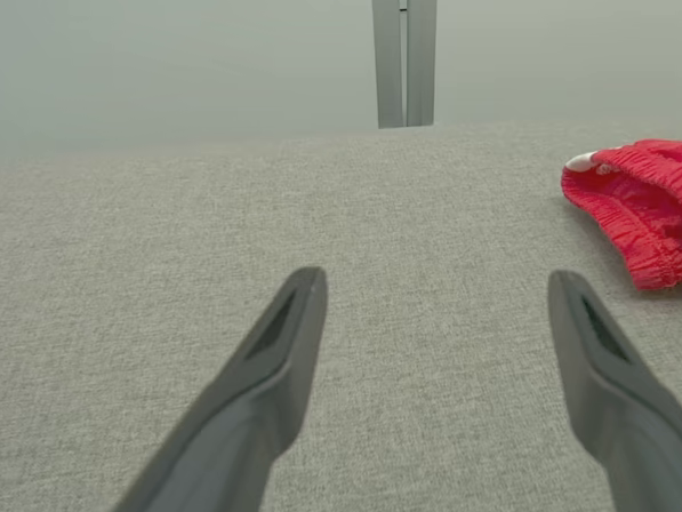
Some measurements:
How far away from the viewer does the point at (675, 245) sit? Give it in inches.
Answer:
That's 9.0 inches.
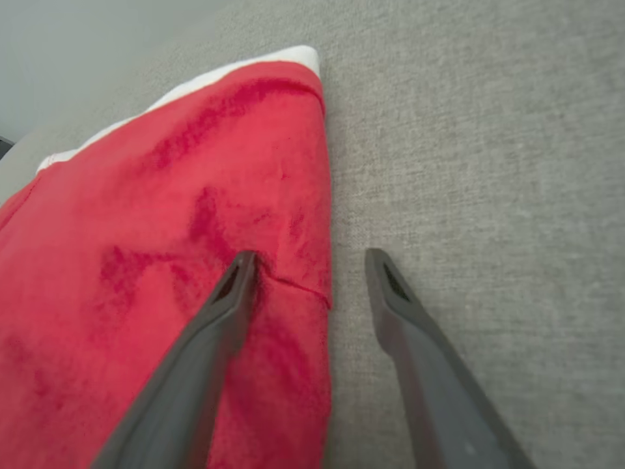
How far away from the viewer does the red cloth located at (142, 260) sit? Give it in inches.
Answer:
That's 4.3 inches.
